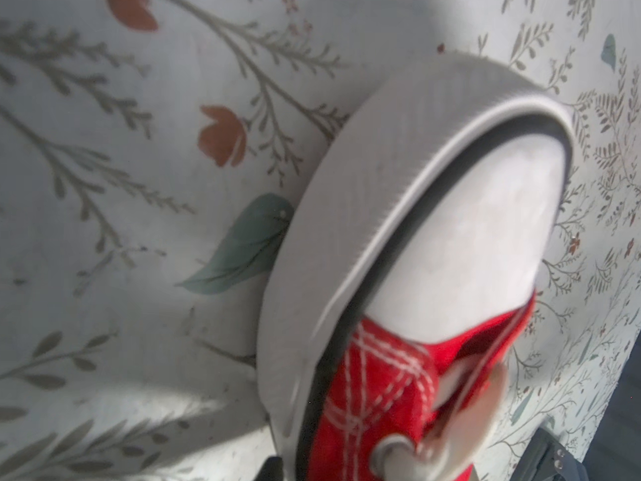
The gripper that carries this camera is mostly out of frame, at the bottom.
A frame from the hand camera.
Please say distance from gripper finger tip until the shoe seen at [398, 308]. Roughly 56 millimetres
